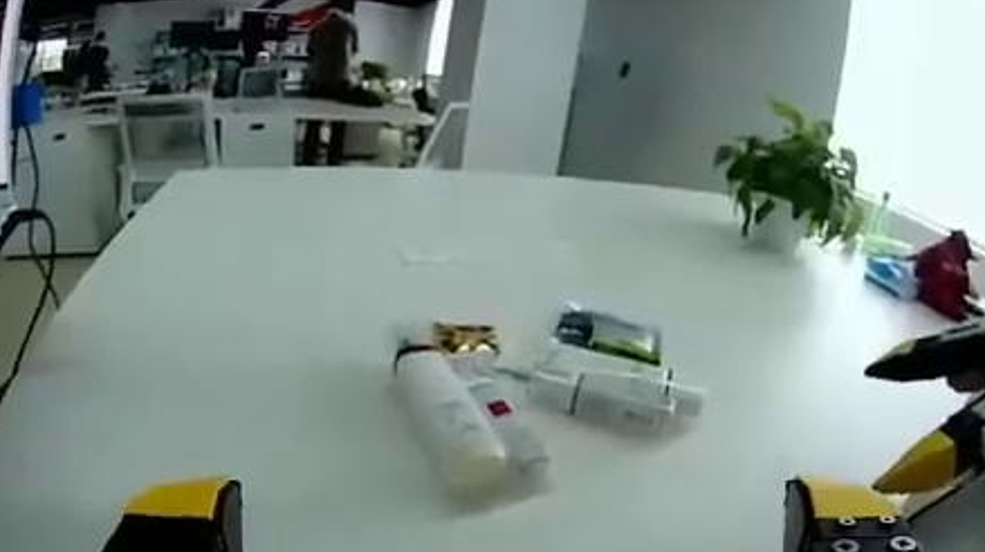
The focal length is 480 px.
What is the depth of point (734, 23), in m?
2.54
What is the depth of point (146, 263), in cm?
48.8
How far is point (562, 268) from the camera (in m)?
0.69
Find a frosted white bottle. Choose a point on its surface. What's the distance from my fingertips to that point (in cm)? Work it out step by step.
Where the fingertips would meet: pixel (505, 454), depth ≈ 12.4 cm
Frosted white bottle: pixel (452, 427), depth ≈ 29.8 cm
Forward = object depth − fingertip depth = 29.8 − 12.4 = 17.4 cm
Right of the fingertips ≈ -3.8 cm
Down from the fingertips ≈ 5.2 cm
Total distance = √(forward² + right² + down²) = √(17.4² + (-3.8)² + 5.2²) = 18.6 cm
